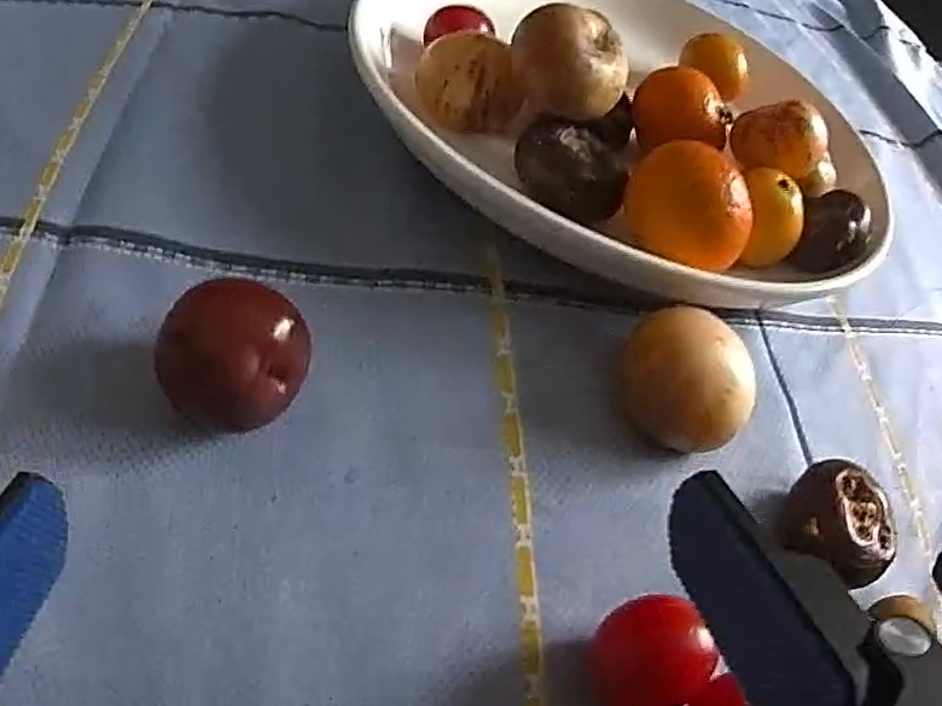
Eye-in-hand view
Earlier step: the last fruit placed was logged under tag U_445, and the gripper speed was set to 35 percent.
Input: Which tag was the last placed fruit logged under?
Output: The last placed fruit was logged under tag U_445.
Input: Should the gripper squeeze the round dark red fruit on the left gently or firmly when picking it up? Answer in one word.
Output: Gently
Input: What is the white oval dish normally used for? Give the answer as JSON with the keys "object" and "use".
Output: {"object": "white oval dish", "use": "holding or serving food"}
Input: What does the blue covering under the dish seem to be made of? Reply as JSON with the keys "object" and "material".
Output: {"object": "blue covering", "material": "fabric"}
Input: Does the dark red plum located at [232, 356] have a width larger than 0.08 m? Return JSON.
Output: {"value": false}
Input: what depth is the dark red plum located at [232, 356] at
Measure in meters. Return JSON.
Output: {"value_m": 0.177}
